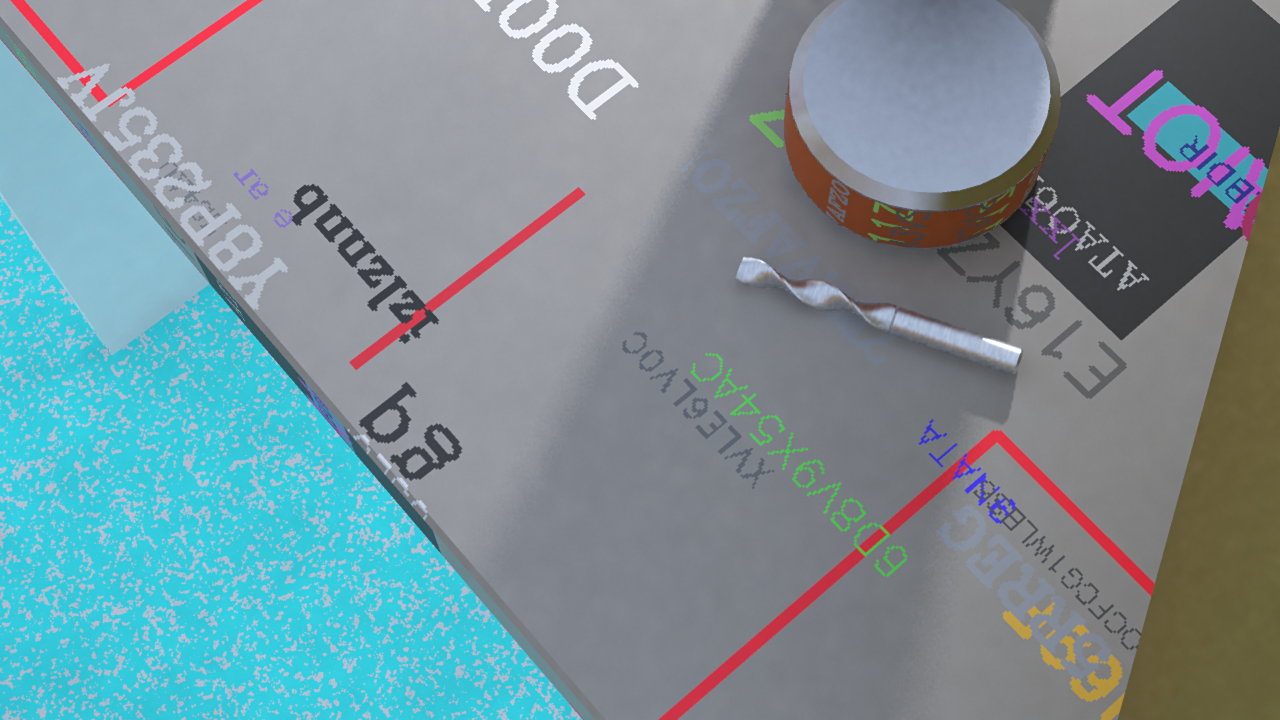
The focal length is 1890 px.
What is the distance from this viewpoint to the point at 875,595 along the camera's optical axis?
1.848 ft

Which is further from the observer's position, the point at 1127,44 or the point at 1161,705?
the point at 1127,44

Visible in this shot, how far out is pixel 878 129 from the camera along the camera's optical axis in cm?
58.4

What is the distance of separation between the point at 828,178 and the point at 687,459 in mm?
97

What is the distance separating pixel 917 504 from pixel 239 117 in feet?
0.84

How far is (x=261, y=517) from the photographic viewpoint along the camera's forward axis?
54.83 inches

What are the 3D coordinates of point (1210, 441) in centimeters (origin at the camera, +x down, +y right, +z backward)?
(2.4, 16.6, -55.0)

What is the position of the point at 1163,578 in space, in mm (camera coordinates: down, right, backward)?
(64, 152, -552)

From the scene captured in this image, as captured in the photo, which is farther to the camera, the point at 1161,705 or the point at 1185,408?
the point at 1185,408

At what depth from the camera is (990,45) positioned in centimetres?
59.5

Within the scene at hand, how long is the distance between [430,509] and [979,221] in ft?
0.63

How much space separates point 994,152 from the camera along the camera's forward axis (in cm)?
58.0

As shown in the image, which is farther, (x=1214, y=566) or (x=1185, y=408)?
(x=1185, y=408)

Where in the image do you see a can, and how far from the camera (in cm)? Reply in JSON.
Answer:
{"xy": [920, 117], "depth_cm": 58.5}

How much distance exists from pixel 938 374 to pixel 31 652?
37.47 inches

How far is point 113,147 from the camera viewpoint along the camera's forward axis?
2.046 feet

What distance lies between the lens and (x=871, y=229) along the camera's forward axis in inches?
23.50

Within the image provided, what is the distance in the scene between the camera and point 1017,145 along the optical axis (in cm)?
58.1
